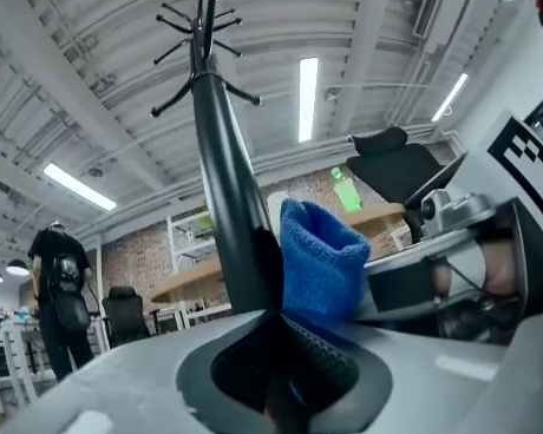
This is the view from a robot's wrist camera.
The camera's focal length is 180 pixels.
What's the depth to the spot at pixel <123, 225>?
It's 309.5 cm away.
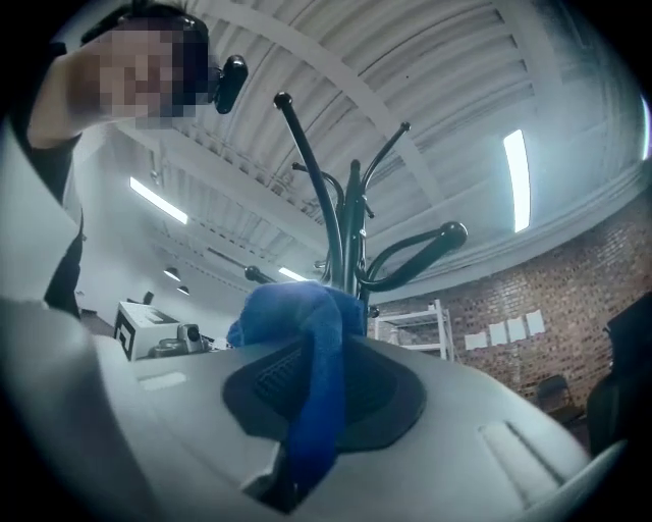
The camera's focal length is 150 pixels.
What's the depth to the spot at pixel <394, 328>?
It's 209.0 cm away.
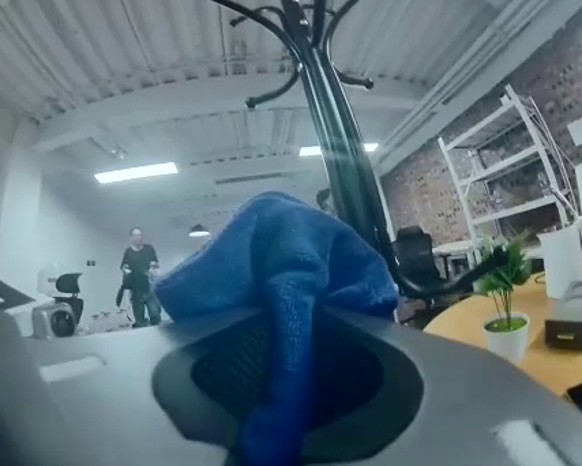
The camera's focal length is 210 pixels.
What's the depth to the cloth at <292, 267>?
It's 10.0 cm away.
